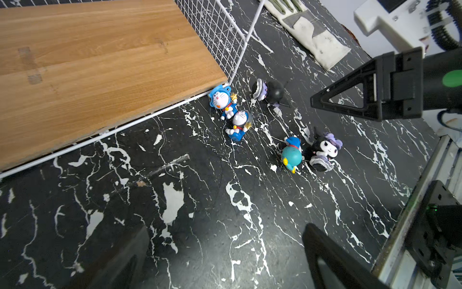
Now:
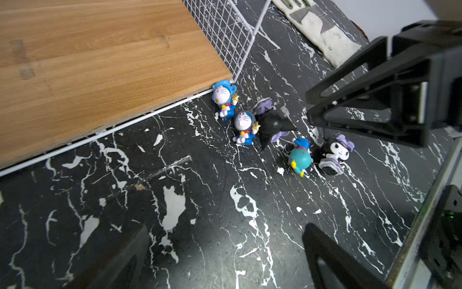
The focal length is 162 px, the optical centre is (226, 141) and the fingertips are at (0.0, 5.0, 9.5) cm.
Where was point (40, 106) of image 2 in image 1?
[48, 108]
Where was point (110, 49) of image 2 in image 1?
[112, 55]
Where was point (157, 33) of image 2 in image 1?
[156, 39]
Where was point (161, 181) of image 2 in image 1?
[161, 178]
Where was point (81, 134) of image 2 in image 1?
[85, 135]
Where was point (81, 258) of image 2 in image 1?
[87, 249]
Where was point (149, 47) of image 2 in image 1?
[148, 52]
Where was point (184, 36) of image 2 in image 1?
[181, 42]
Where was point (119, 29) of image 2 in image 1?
[120, 35]
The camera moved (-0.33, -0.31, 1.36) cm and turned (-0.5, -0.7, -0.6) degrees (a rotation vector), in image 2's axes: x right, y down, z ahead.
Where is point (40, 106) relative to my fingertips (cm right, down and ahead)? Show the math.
In image 1: (48, 108)
Lens distortion: small
Without the rotation = (48, 108) rotated by (0.5, 0.7, 0.6) degrees = (52, 105)
Shift in x = 52 - 40 = 12 px
Pixels from centre = 52 - 226 = -174 px
Depth = (focal length × move right - pixels from centre × move ahead) / shift = (162 × (-0.33) - (-174) × 1.36) / 12 = (-53.46 - (-236.64)) / 12 = 183.18 / 12 = 15.3 cm
Right of the camera ≈ -17.6 cm
Down from the camera ≈ -3.1 cm
Offset = (right, down, depth) - fingertips = (-17.6, -3.1, 15.3) - (0.0, 5.0, 9.5) = (-17.6, -8.1, 5.8) cm
Between the fingers? no
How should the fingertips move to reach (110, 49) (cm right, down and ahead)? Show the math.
In image 1: (112, 55)
Lens distortion: small
Without the rotation = (112, 55) rotated by (0.5, 0.7, 0.6) degrees = (115, 53)
Shift in x = 115 - 110 = 5 px, too small to triangulate
Estimated depth ≈ 20.2 cm
Right of the camera ≈ -14.4 cm
Down from the camera ≈ -10.7 cm
Offset = (right, down, depth) - fingertips = (-14.4, -10.7, 20.2) - (0.0, 5.0, 9.5) = (-14.4, -15.7, 10.7) cm
Between the fingers? no
